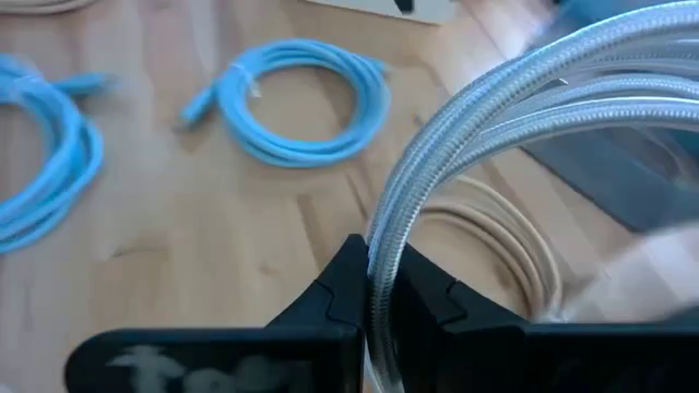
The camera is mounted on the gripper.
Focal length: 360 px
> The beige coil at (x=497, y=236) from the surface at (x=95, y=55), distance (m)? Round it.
The actual distance between the beige coil at (x=497, y=236) and the surface at (x=95, y=55) is close to 0.36 m.
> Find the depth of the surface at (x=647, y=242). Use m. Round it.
The surface at (x=647, y=242) is at a depth of 0.30 m.
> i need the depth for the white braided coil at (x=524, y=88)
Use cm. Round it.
In camera coordinates, the white braided coil at (x=524, y=88) has a depth of 7 cm.
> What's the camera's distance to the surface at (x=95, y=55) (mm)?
The surface at (x=95, y=55) appears at a camera distance of 290 mm.
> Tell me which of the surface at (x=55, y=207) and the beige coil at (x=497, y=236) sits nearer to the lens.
Weighing the surface at (x=55, y=207) against the beige coil at (x=497, y=236) for camera distance, the nearer is the surface at (x=55, y=207).
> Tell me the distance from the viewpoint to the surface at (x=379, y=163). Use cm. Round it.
In this image, the depth of the surface at (x=379, y=163) is roughly 29 cm.
